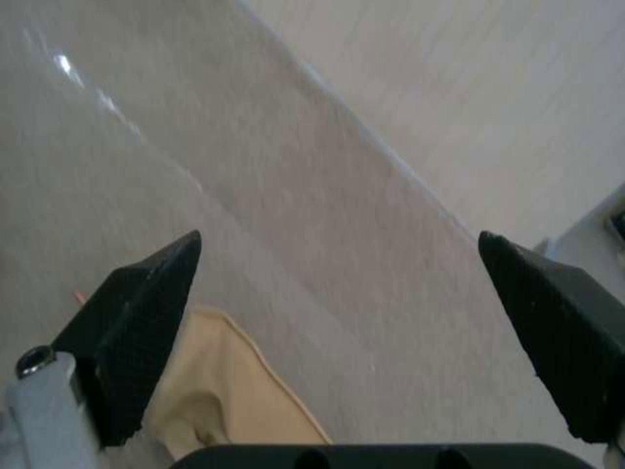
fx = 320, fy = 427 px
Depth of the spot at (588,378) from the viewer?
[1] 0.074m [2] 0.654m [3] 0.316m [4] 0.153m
[1]
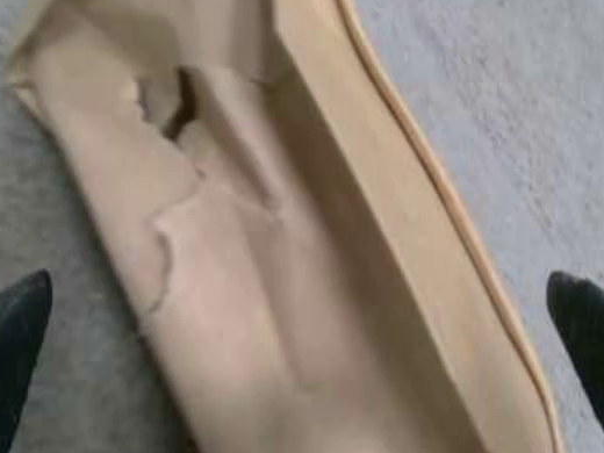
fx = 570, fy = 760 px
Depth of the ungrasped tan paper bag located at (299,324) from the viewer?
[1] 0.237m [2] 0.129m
[2]
